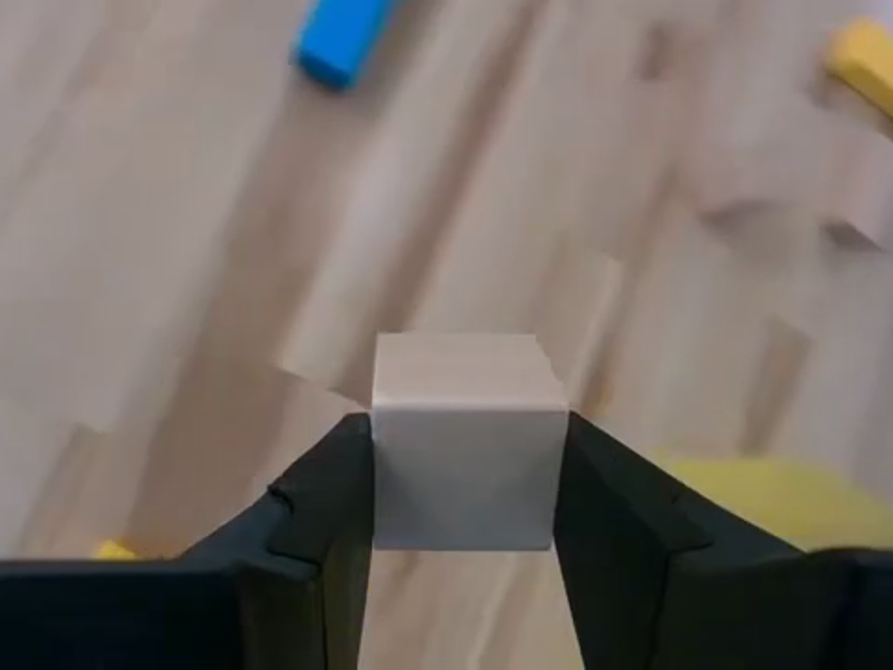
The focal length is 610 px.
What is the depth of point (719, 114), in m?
0.316
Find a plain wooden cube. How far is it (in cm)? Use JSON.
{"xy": [469, 442], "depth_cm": 9.5}
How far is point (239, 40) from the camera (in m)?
0.239
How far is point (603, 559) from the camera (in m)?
0.077
